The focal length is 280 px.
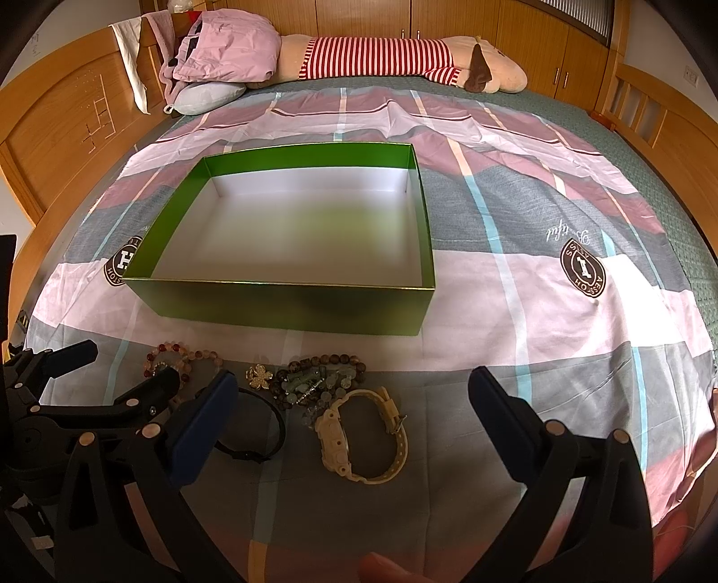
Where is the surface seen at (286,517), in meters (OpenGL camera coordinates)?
(-0.051, -0.170, -0.153)

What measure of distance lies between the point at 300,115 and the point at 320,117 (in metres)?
0.056

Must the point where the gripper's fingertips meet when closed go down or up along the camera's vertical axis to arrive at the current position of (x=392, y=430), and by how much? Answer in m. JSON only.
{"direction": "down", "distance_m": 0.061}

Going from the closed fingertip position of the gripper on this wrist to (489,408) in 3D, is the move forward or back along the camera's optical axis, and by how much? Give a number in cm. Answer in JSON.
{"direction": "back", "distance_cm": 4.0}

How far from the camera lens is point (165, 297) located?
0.211 m

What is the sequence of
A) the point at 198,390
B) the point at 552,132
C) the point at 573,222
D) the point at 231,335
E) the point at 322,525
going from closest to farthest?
the point at 322,525 < the point at 198,390 < the point at 231,335 < the point at 573,222 < the point at 552,132

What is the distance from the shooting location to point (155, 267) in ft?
0.790

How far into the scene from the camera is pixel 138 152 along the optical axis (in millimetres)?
529

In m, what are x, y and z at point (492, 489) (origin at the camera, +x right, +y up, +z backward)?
(0.108, -0.154, -0.157)

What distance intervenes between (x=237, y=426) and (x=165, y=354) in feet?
0.366

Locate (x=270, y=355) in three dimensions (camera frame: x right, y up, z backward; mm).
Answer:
(-73, -54, -230)

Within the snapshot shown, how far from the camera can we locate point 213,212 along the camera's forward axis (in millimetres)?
340

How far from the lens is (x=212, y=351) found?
229 millimetres

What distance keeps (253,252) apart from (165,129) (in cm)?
78.8

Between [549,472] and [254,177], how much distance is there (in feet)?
1.293

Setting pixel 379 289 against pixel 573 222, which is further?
pixel 573 222

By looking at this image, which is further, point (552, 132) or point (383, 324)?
point (552, 132)

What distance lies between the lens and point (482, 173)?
1.147 feet

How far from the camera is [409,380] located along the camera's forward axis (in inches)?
8.44

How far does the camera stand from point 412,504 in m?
0.158

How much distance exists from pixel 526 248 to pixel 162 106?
3.491 ft

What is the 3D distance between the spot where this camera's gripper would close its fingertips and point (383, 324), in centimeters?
9.3

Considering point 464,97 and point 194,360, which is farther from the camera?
point 464,97

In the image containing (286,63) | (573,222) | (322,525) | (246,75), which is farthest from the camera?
(286,63)

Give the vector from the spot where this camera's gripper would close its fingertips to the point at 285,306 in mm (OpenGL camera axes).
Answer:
(-53, 27, -76)

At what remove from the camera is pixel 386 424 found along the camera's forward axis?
18.7 centimetres

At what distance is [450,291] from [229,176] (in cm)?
31.5
